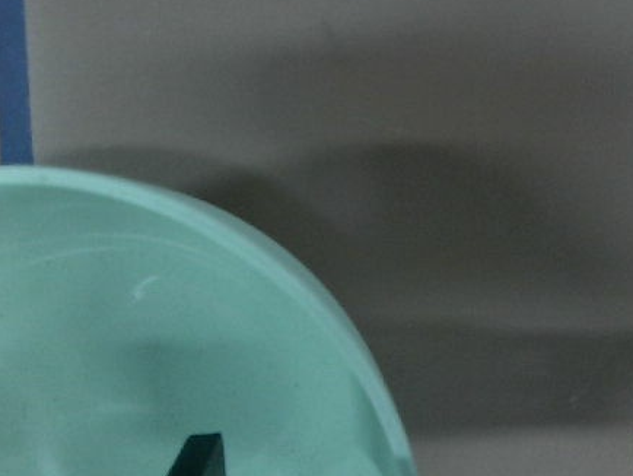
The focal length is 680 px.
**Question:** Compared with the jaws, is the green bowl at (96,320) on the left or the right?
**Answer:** Pretty sure it's left.

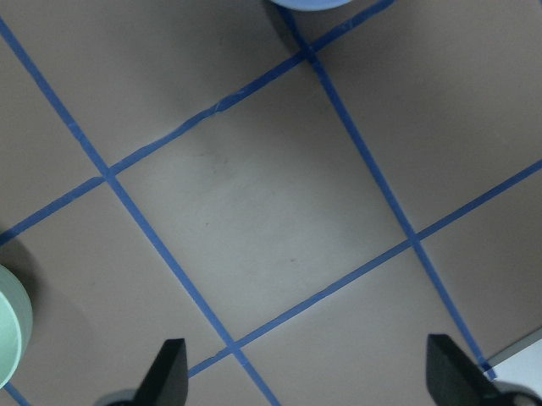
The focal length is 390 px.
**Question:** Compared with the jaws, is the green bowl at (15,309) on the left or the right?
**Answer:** Pretty sure it's left.

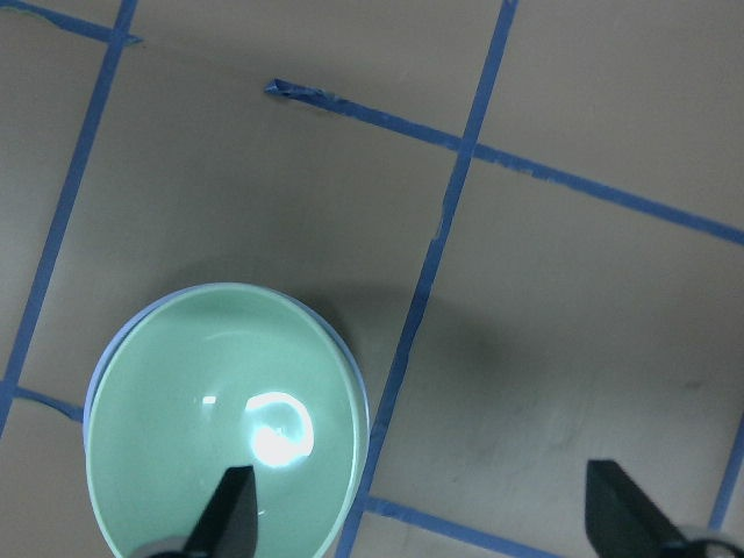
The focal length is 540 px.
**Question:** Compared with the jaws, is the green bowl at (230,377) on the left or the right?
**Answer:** Pretty sure it's left.

